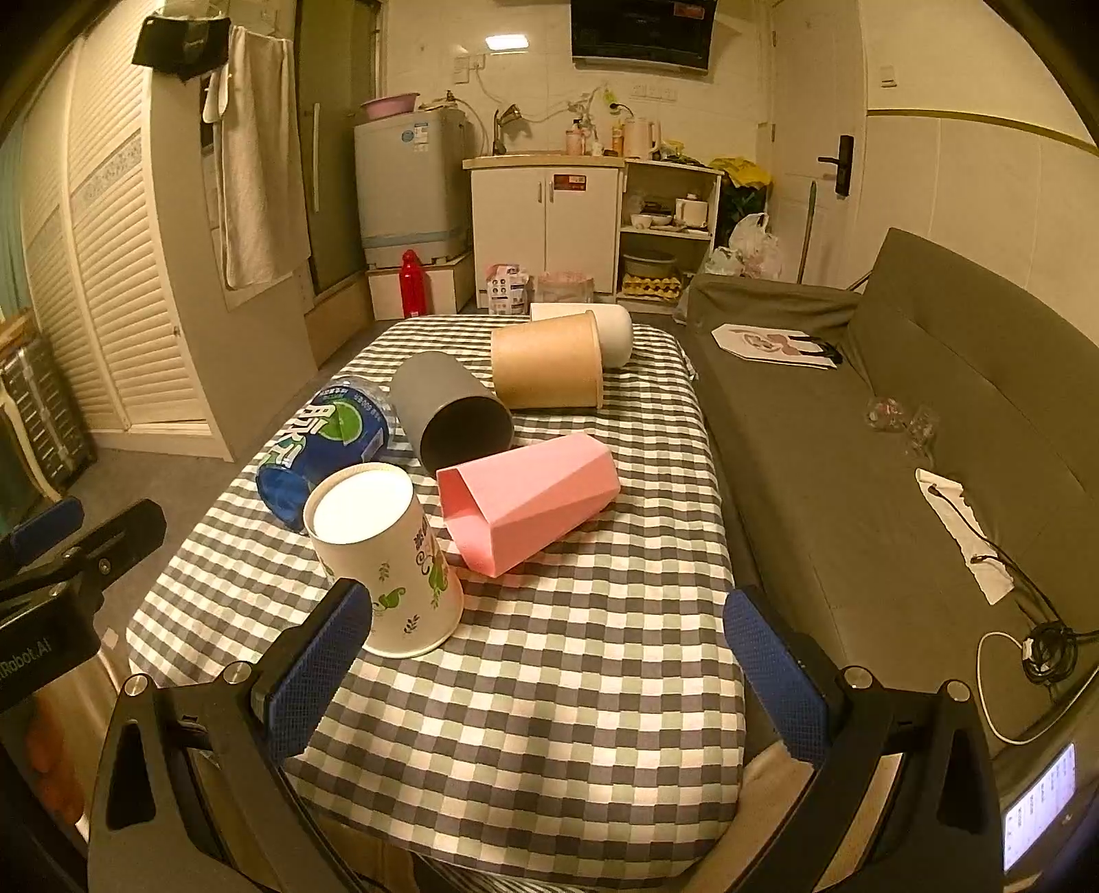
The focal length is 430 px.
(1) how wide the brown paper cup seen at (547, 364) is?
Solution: 8.8 cm.
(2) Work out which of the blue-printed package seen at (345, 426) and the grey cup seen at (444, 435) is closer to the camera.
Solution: The blue-printed package.
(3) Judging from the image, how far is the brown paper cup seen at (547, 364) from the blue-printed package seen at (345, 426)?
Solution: 16.3 cm.
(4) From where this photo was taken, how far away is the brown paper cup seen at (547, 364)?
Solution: 33.3 cm.
